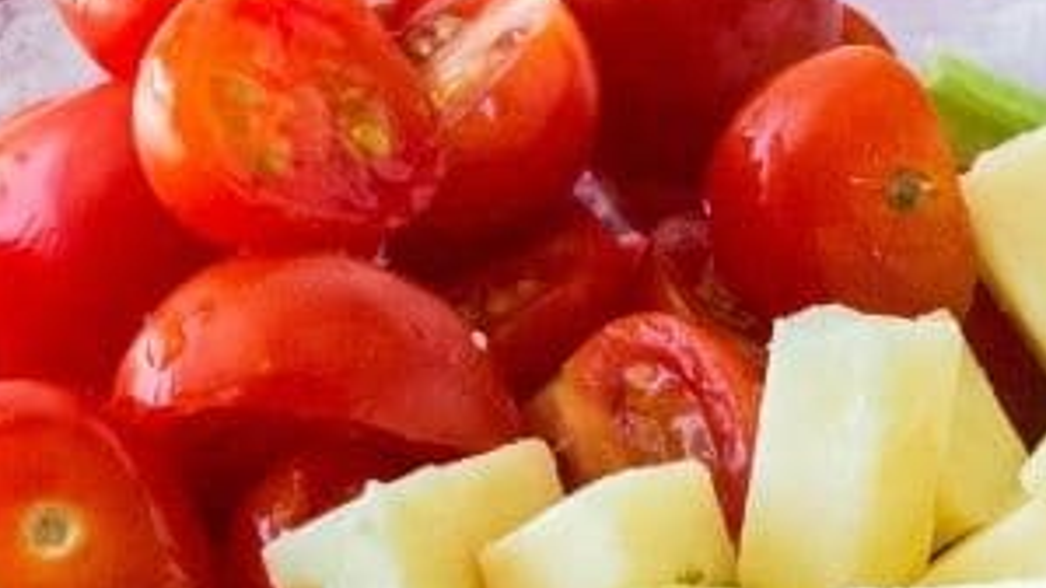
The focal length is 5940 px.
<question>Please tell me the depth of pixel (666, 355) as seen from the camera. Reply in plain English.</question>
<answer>37.0 centimeters.</answer>
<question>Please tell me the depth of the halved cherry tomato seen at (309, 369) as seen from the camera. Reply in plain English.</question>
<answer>35.4 centimeters.</answer>
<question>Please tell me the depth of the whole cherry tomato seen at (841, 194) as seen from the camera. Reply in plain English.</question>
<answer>37.1 centimeters.</answer>
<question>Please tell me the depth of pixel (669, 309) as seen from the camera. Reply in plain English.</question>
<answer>37.6 centimeters.</answer>
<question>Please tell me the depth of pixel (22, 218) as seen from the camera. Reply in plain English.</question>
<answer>36.7 centimeters.</answer>
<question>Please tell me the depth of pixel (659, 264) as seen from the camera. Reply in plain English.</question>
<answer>38.2 centimeters.</answer>
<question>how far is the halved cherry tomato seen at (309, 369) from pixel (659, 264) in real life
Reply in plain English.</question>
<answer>Just about 3.5 centimeters.</answer>
